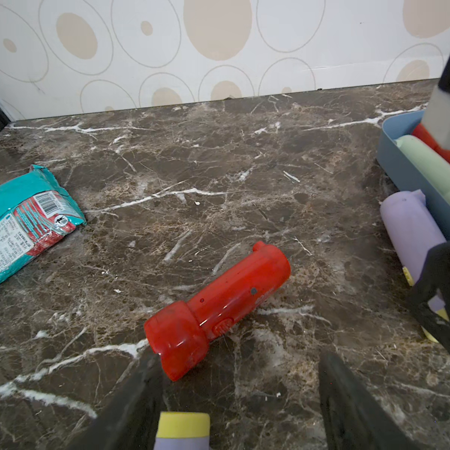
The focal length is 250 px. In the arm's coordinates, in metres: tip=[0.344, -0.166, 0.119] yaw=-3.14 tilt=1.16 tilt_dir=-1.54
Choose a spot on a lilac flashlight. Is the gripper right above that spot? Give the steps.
Lilac flashlight: at (408, 229)
Spot straight below the gripper: (250, 404)
Gap right in the picture: about 0.141 m
Gap up in the picture: about 0.114 m
Picture right, in the arm's axes = (cos(yaw), sin(yaw)) = (cos(-3.14), sin(-3.14)) = (-1.000, -0.002)
Picture up, in the arm's axes = (-sin(yaw), cos(yaw)) = (0.002, -1.000)
Move = gap right * picture right + gap up * picture up = 0.141 * (-1.000, -0.002) + 0.114 * (0.002, -1.000) = (-0.141, -0.114) m
Goal = tip + move = (0.344, -0.166) + (-0.141, -0.114) = (0.203, -0.280) m
Length of the move = sqrt((-0.141)^2 + (-0.114)^2) = 0.181 m
Lined up (within 0.02 m)? 0.181 >= 0.02, so no
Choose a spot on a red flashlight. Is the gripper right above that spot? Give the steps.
Red flashlight: at (221, 304)
Spot straight below the gripper: (250, 404)
Gap right in the picture: about -0.019 m
Gap up in the picture: about 0.055 m
Picture right, in the arm's axes = (cos(yaw), sin(yaw)) = (cos(-3.14), sin(-3.14)) = (-1.000, -0.002)
Picture up, in the arm's axes = (-sin(yaw), cos(yaw)) = (0.002, -1.000)
Move = gap right * picture right + gap up * picture up = -0.019 * (-1.000, -0.002) + 0.055 * (0.002, -1.000) = (0.019, -0.055) m
Goal = tip + move = (0.344, -0.166) + (0.019, -0.055) = (0.363, -0.221) m
Length of the move = sqrt(0.019^2 + (-0.055)^2) = 0.058 m
Lined up (within 0.02 m)? 0.058 >= 0.02, so no
